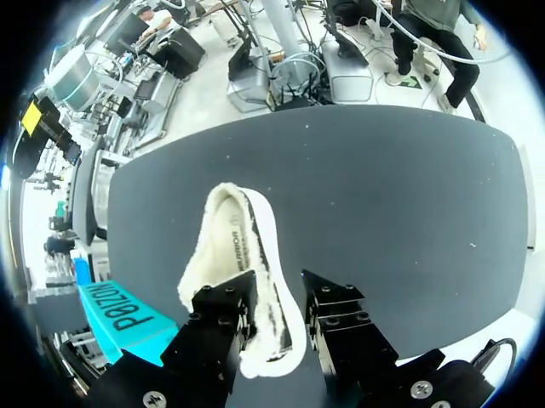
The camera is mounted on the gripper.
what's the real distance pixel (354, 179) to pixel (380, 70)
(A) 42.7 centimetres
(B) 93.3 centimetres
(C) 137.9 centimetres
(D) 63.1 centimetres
C
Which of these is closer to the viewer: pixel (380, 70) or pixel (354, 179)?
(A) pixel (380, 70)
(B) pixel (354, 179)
B
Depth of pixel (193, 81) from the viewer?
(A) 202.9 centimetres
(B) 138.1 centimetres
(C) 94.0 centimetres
B
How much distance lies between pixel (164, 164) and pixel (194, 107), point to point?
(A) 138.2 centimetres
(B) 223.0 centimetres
A
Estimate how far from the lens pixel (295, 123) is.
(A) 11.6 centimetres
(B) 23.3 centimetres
B
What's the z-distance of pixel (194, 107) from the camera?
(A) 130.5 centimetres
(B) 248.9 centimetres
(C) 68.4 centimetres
A
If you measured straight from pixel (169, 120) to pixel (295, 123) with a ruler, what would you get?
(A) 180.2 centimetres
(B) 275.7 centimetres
A
